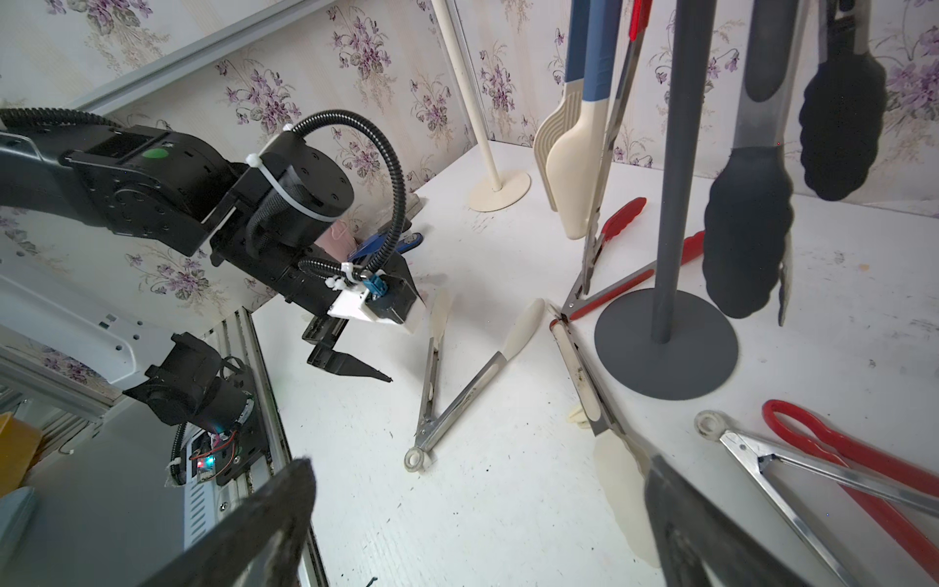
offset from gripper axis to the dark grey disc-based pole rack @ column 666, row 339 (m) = right by 0.210, down by 0.117
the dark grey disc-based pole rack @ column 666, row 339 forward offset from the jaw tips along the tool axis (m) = 0.241
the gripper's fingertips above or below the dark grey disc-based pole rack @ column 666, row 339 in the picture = below
